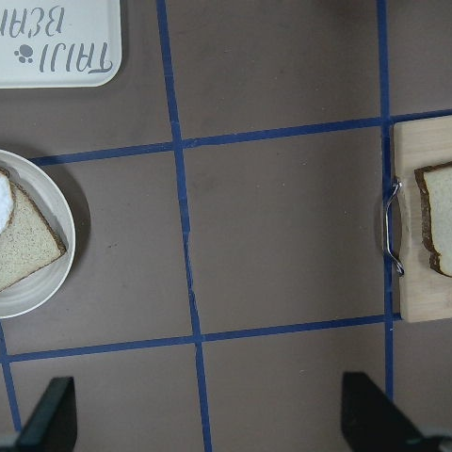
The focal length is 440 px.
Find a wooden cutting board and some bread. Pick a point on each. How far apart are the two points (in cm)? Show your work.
Wooden cutting board: pixel (431, 296), depth ≈ 51.8 cm
Bread: pixel (444, 184), depth ≈ 48.0 cm
Difference across the image ≈ 13.0 cm
Depth difference = 51.8 - 48.0 = 3.8 cm
Straight-line distance = √(difference across the image² + depth difference²) = √(13.0² + 3.8²) = 13.5 cm
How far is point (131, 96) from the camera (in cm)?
49.0
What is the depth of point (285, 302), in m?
0.54
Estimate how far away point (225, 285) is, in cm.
53.2
